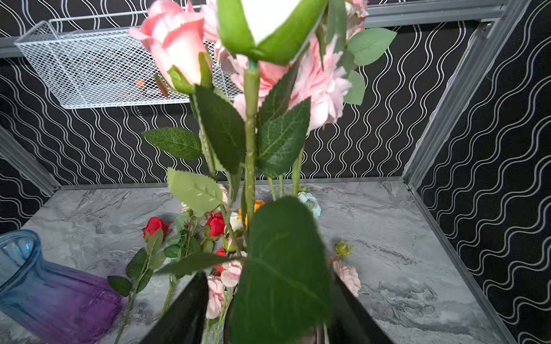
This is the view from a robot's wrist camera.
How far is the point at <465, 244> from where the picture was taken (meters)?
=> 0.493m
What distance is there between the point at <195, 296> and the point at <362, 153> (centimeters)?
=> 61.0cm
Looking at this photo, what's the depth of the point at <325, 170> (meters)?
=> 0.644m
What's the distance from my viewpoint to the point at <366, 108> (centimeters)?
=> 51.6cm
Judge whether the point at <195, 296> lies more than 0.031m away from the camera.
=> yes
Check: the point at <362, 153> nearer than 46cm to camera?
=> no
